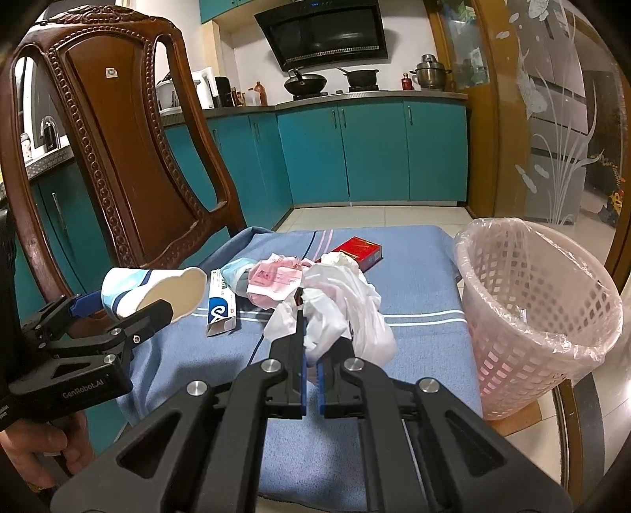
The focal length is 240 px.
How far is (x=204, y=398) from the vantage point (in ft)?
0.200

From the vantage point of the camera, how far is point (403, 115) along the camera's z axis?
48.93 inches

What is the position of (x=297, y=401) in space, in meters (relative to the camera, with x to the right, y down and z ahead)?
(-0.005, 0.046, 0.068)

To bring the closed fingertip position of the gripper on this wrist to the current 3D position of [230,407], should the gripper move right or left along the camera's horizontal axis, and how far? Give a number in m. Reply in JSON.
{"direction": "left", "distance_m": 0.025}

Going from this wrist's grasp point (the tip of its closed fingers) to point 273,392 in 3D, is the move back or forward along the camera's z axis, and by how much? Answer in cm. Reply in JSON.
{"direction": "back", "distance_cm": 5.8}

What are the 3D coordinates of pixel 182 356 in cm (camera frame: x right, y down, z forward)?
(-16.6, 12.8, 26.0)

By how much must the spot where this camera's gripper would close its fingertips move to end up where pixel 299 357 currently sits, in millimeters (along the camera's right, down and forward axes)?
(-6, 2, -41)

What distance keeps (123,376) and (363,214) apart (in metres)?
1.575

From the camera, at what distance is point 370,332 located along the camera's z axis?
0.122 meters

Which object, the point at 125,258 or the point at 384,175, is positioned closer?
the point at 125,258

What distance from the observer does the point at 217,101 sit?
106.2cm

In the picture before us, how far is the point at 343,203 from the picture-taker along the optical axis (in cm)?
169.1

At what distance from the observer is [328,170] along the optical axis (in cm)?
158.3

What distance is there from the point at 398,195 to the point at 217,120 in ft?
3.952

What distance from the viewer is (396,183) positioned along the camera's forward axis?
1.504 metres

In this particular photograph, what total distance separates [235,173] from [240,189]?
9.0 centimetres

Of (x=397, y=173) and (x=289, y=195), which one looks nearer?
(x=397, y=173)

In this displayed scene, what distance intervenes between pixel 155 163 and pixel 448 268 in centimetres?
47.8

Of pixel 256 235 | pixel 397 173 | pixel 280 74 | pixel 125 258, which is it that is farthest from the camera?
pixel 280 74

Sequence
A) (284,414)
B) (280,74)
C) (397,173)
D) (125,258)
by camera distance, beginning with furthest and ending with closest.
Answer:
(280,74) > (397,173) > (125,258) > (284,414)

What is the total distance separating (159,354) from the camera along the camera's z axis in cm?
25.9

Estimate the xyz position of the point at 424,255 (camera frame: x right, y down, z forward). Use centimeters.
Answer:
(17.5, -0.2, 35.3)

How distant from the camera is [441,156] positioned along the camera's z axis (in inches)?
51.51

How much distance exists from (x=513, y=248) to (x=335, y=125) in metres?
1.381

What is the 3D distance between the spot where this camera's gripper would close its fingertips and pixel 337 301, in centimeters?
1.7

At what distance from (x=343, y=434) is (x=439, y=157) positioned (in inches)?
63.12

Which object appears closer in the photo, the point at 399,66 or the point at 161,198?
the point at 161,198
